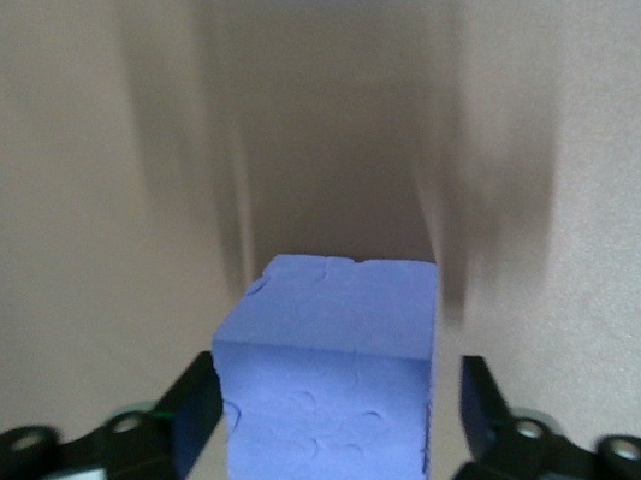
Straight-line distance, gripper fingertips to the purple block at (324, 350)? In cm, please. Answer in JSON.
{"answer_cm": 5.6}

